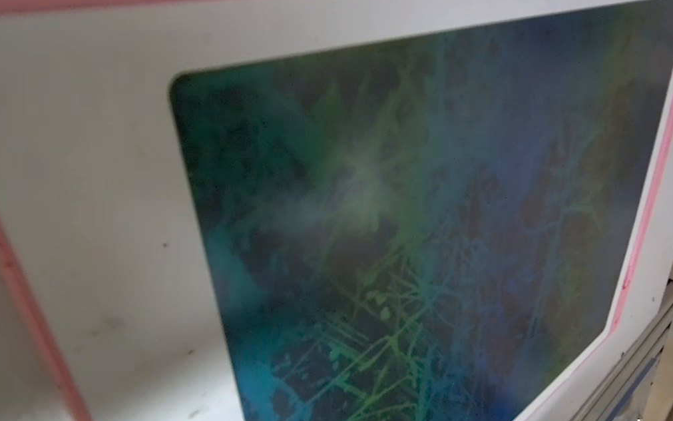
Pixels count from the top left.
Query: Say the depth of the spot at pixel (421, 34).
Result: 10.8 cm
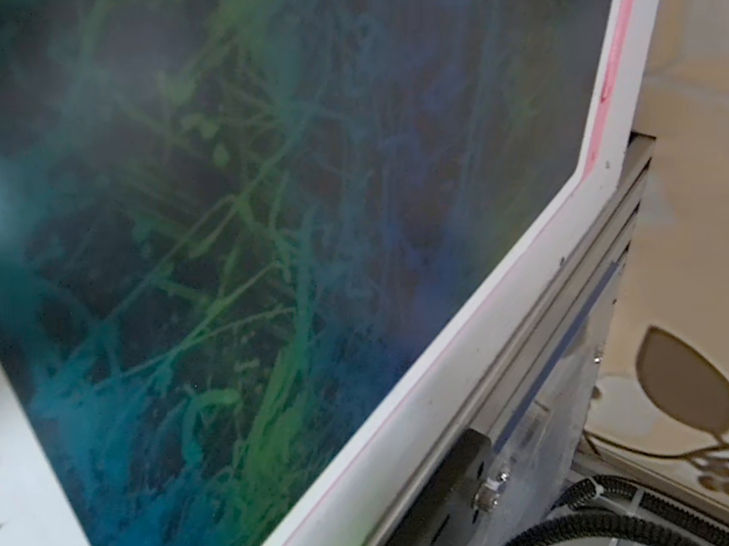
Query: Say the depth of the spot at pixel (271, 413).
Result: 15.0 cm
